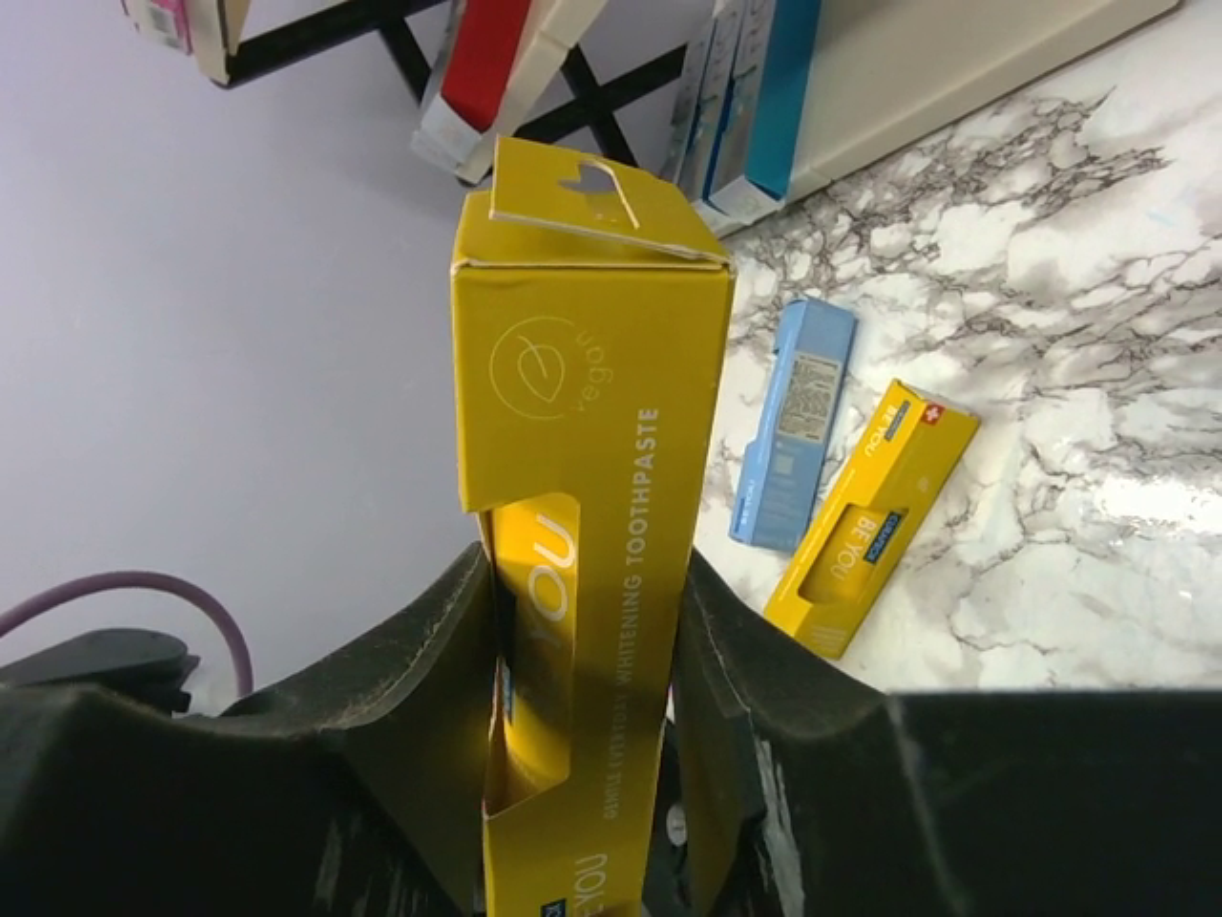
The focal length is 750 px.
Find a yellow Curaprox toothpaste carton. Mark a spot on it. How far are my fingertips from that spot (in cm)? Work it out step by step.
Where the fingertips would meet: pixel (585, 562), depth ≈ 14.9 cm
Yellow Curaprox toothpaste carton: pixel (913, 440), depth ≈ 37.3 cm
Ahead = object depth - fingertip depth = 37.3 - 14.9 = 22.4 cm
Right of the fingertips ≈ 15.5 cm
Down from the fingertips ≈ -3.1 cm
Total distance = sqrt(ahead^2 + right^2 + down^2) = sqrt(22.4^2 + 15.5^2 + (-3.1)^2) = 27.4 cm
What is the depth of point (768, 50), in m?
0.542
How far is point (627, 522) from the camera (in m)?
0.106
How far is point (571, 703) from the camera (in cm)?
12.2
